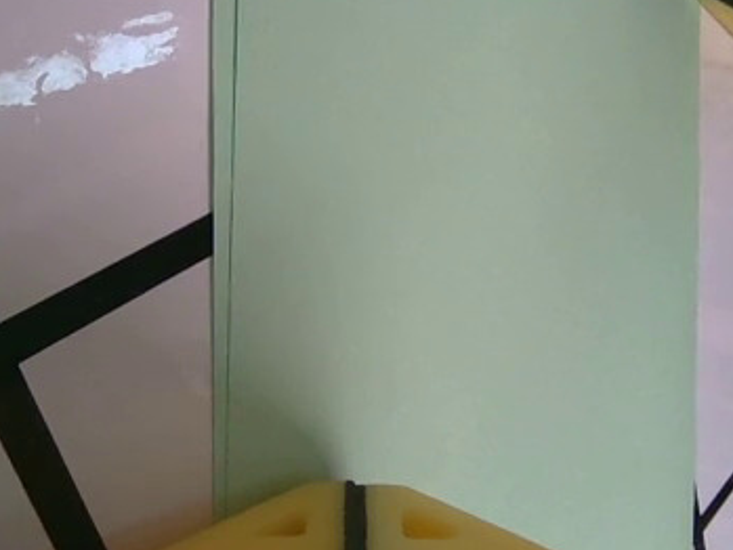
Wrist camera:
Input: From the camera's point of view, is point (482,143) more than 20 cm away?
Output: no
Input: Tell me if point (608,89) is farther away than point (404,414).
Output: yes
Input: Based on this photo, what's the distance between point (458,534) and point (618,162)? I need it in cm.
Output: 7.3 cm
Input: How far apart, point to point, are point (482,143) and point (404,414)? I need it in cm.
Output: 3.6 cm
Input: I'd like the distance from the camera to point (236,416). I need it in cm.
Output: 8.7 cm
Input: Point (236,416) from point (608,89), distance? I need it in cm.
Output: 7.7 cm
